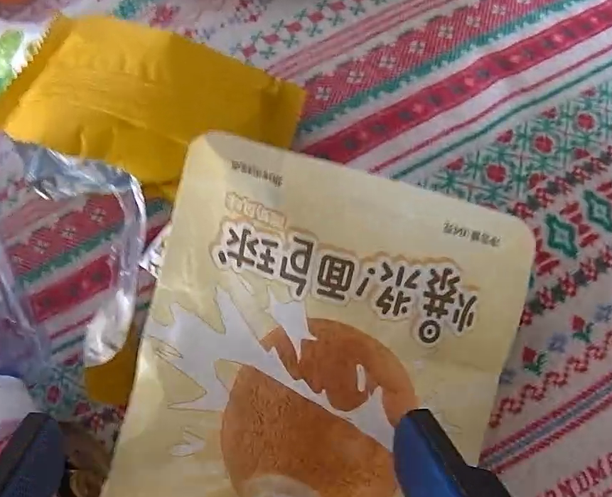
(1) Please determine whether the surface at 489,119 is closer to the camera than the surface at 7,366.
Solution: no
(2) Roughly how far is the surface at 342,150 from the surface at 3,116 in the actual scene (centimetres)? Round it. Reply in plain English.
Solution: Roughly 11 cm in a straight line.
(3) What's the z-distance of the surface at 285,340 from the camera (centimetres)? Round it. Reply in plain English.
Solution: It's roughly 11 cm from the lens.
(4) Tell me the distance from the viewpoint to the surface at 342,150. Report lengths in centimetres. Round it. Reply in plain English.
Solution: Its depth is about 17 cm.
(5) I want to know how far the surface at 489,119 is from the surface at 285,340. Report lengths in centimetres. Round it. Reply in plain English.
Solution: The distance is about 11 cm.
